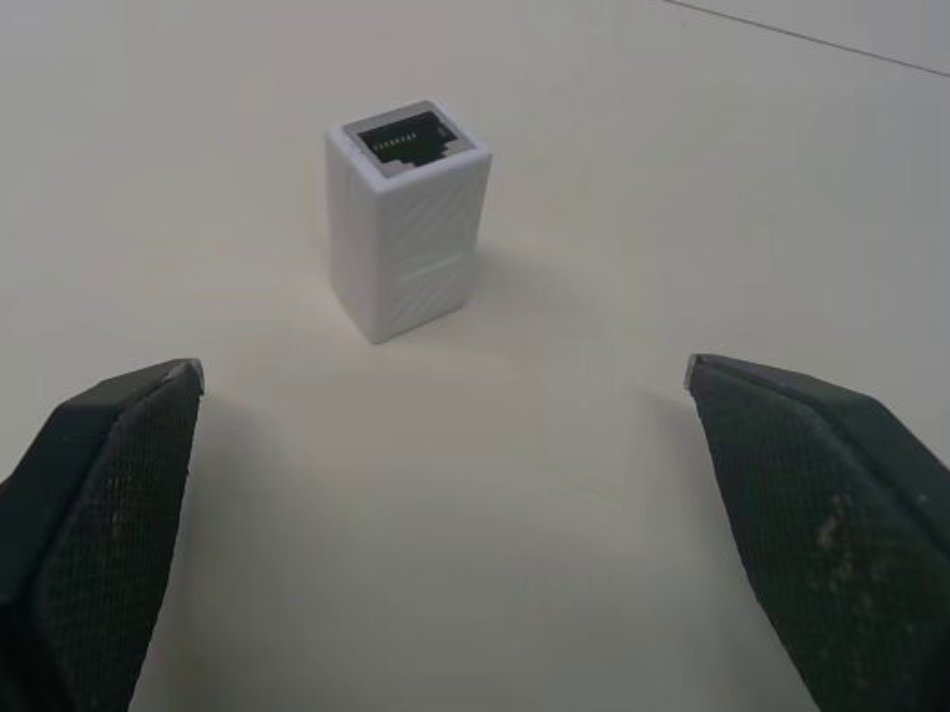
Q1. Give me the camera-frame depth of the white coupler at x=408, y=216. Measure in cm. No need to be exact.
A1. 10 centimetres

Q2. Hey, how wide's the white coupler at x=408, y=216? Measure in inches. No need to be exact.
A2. 1 inch

